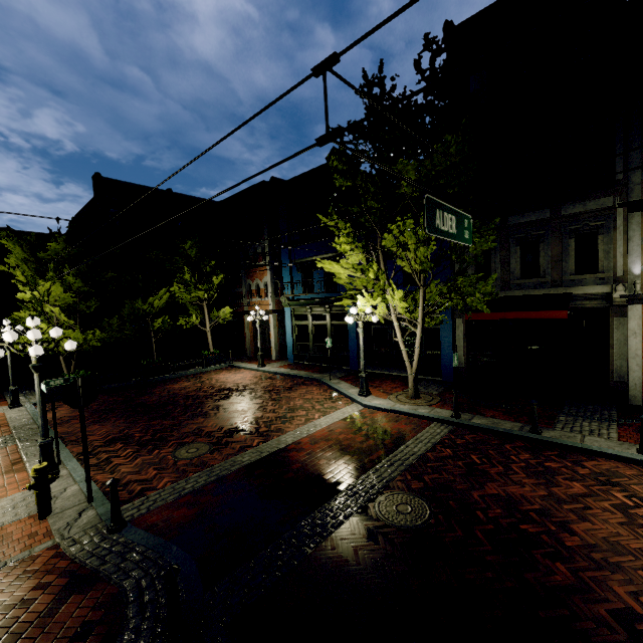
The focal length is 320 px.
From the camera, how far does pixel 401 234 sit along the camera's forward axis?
32.3ft

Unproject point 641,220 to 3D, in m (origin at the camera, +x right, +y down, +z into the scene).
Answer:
(9.88, -3.12, 9.92)

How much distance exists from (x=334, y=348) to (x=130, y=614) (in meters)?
14.9

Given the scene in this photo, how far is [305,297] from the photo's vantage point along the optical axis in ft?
64.4

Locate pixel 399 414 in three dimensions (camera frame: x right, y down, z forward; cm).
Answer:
(255, 305, 1054)

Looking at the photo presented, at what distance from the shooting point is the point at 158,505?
6.30 meters

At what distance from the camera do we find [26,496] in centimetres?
663

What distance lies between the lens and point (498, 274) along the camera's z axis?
12.6 metres

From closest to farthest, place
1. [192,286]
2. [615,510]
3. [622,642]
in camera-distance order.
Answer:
1. [622,642]
2. [615,510]
3. [192,286]

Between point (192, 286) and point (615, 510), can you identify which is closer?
point (615, 510)

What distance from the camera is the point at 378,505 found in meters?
5.92

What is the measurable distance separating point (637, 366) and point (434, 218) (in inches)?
412

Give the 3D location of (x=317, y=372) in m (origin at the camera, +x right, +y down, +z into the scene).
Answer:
(-0.19, 2.71, 17.19)

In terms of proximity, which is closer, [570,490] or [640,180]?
[570,490]

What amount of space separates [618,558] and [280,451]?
6477mm

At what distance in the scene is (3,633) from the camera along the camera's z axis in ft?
12.5

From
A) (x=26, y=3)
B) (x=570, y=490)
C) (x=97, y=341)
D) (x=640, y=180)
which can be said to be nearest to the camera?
(x=570, y=490)

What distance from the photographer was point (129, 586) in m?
4.44

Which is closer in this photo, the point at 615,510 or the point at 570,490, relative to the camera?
the point at 615,510

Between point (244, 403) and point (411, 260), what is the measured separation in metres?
8.27

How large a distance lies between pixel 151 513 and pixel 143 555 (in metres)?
1.19

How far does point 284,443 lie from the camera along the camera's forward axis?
28.9 feet

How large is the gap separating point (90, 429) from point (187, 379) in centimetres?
707
